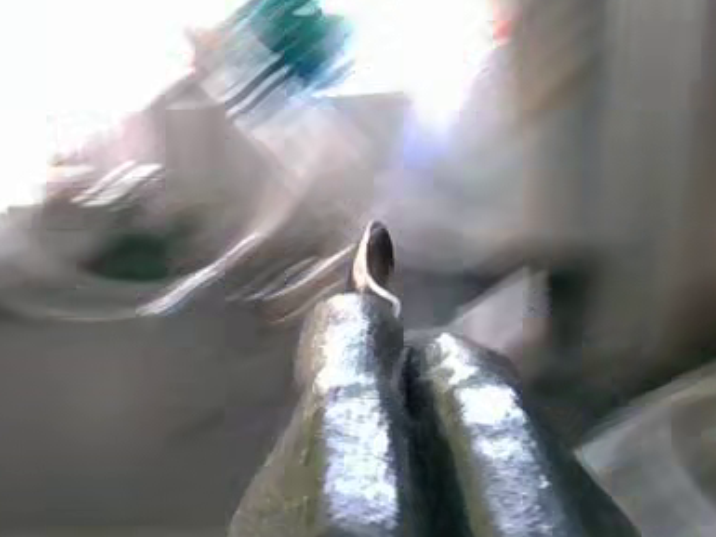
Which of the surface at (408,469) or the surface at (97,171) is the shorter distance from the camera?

The surface at (408,469).

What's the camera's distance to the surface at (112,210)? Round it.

53 centimeters.

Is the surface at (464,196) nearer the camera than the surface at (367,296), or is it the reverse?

The surface at (367,296).

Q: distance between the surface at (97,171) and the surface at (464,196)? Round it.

25 centimeters.

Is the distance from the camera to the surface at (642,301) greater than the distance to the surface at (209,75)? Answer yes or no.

No.

